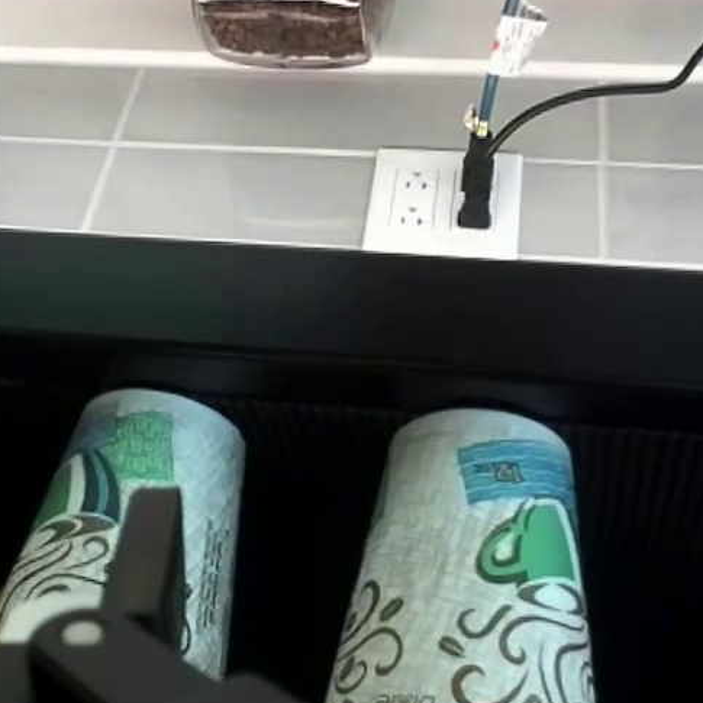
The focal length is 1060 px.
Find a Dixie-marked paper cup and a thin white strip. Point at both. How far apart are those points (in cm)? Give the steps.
Dixie-marked paper cup: pixel (464, 644), depth: about 28.3 cm
Thin white strip: pixel (135, 71), depth: about 94.1 cm
Difference across the image: about 39.5 cm
Depth difference = 94.1 - 28.3 = 65.8 cm
Distance = sqrt(difference across the image^2 + depth difference^2) = sqrt(39.5^2 + 65.8^2) = 76.7 cm
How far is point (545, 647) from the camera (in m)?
0.287
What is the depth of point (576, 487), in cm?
36.1
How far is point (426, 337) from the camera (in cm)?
32.8
